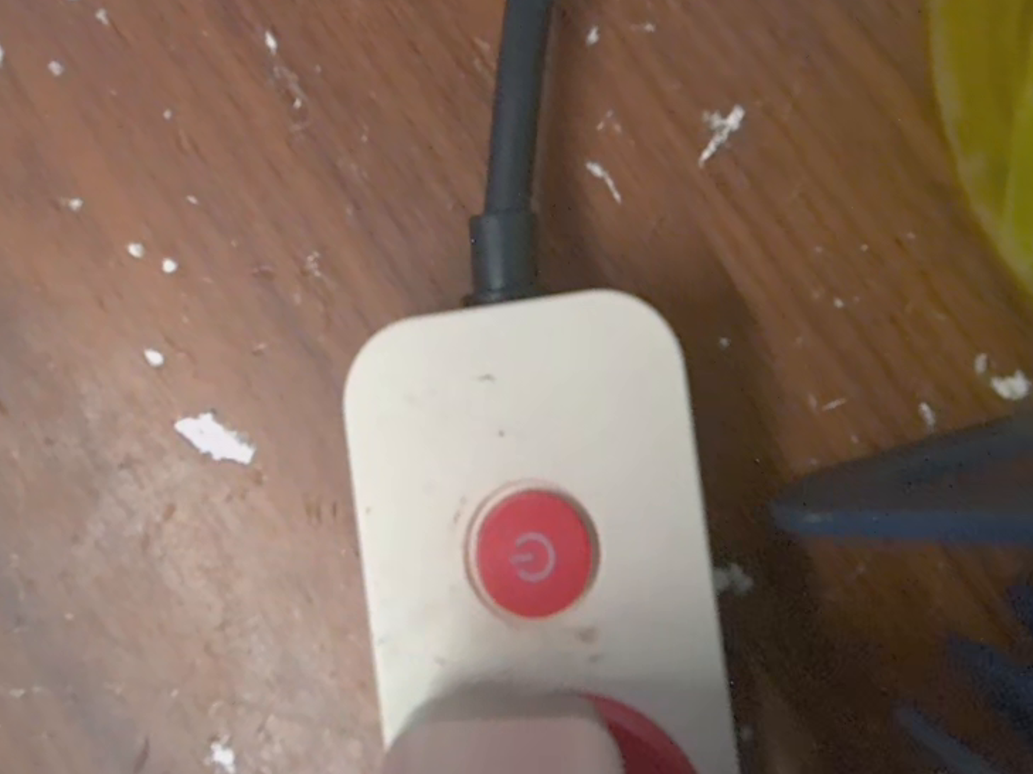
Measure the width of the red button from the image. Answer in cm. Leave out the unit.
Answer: 1.4
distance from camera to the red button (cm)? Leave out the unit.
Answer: 10.8
